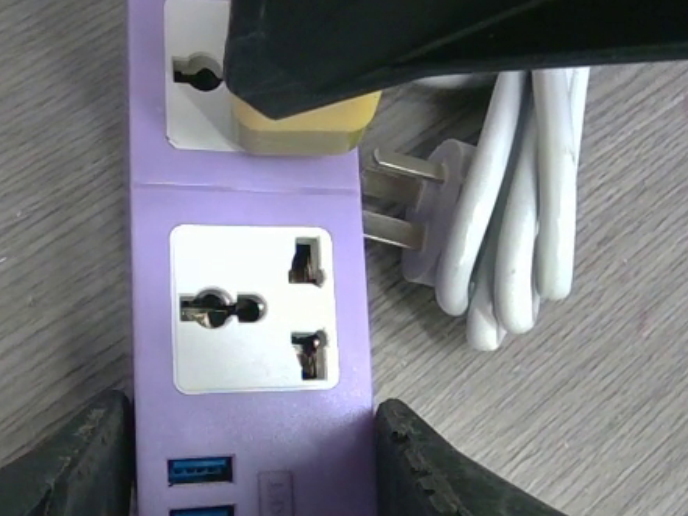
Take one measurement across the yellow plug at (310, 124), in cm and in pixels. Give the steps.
Real size ≈ 2.5 cm
Opposite edges: (235, 126), (369, 123)
Size in the image = √((369 - 235)² + (126 - 123)²) = 134 px
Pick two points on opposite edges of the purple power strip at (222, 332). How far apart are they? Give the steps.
Real size ≈ 4.7 cm
Opposite edges: (134, 335), (367, 328)
Size in the image = √((367 - 134)² + (335 - 328)²) = 233 px
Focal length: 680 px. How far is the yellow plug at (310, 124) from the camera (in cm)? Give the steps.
Depth = focal length · real size / size in the image = 680 · 2.5 / 134 = 12.7 cm
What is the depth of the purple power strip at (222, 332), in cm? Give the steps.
Depth = focal length · real size / size in the image = 680 · 4.7 / 233 = 13.7 cm
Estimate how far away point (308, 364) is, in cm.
13.5
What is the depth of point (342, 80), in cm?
9.4
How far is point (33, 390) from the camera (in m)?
0.15
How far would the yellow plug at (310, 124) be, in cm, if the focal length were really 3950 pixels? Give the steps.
Depth = focal length · real size / size in the image = 3950 · 2.5 / 134 = 73.7 cm
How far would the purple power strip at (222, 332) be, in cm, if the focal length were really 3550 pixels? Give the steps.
Depth = focal length · real size / size in the image = 3550 · 4.7 / 233 = 71.6 cm
